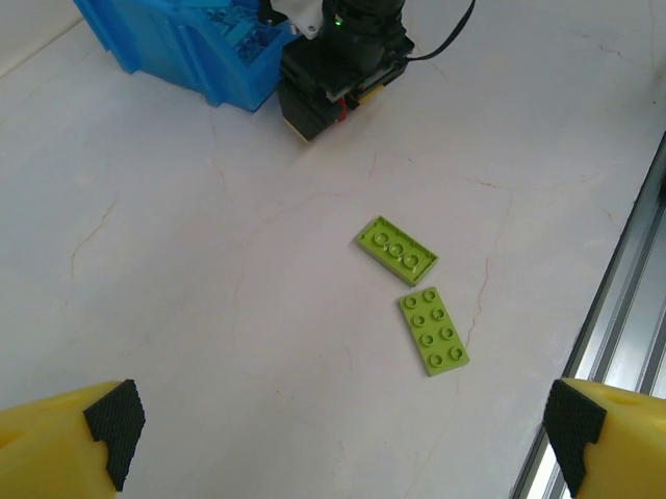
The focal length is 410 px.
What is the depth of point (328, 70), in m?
0.323
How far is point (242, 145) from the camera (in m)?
0.428
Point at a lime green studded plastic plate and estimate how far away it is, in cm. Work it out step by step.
Pixel: (433, 331)
Edges: (417, 292), (449, 369)
Size in pixels = sqrt((449 - 417)**2 + (369 - 292)**2) = 83 px
True size ~ 6.3 cm
Depth = focal length * true size / size in pixels = 410 * 6.3 / 83 = 31.1 cm
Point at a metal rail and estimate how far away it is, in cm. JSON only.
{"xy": [624, 291], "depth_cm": 32.5}
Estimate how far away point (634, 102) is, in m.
0.413
